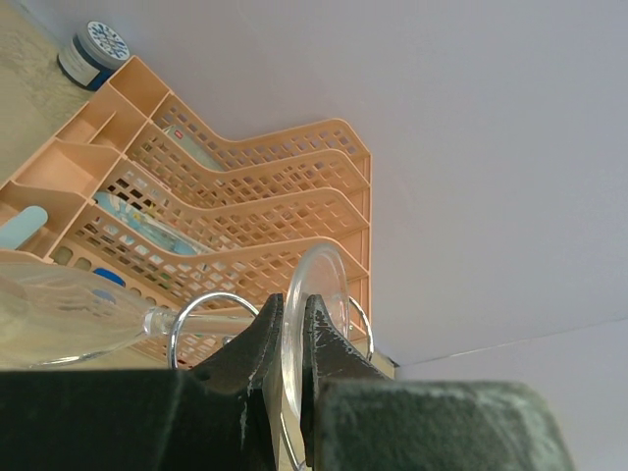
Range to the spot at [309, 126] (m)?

0.58 meters

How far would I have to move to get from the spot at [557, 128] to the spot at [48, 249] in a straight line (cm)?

65 centimeters

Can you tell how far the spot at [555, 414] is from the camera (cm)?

77 centimeters

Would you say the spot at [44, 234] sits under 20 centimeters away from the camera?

no

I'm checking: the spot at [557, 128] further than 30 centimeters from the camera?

yes

